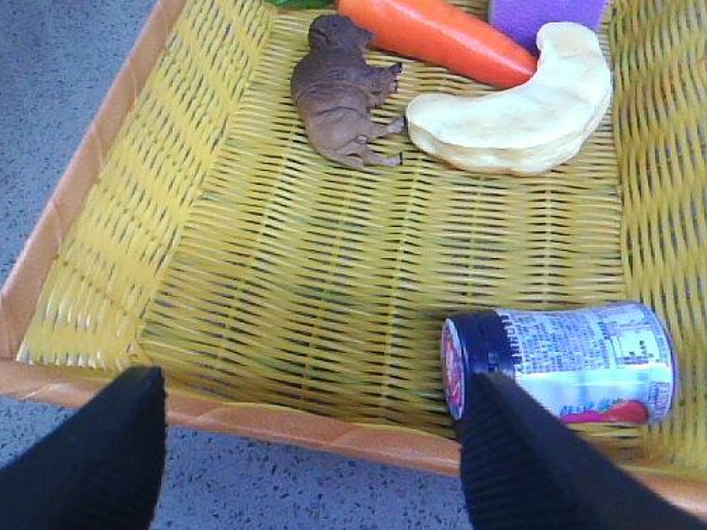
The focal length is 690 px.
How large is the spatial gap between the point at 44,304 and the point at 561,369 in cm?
19.2

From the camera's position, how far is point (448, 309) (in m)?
0.32

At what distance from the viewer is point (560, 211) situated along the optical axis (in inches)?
14.10

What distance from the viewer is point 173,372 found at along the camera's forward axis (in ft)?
0.96

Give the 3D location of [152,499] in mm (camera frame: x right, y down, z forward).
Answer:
(-31, 37, 108)

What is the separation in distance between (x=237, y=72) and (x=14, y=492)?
34.1cm

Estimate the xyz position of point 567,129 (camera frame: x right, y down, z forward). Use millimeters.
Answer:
(104, -66, 344)

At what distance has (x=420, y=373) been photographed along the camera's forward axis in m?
0.30

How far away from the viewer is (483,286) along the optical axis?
0.33m

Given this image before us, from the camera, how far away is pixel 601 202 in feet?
1.19

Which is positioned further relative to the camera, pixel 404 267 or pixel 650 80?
pixel 650 80

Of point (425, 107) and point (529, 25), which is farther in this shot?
point (529, 25)

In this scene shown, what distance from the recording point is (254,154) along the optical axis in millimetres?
367

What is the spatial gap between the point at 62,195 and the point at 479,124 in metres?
0.20

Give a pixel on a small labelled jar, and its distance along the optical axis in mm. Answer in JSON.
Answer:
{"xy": [559, 363], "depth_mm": 263}

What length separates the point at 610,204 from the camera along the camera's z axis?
0.36 metres

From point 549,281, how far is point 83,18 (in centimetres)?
33.0
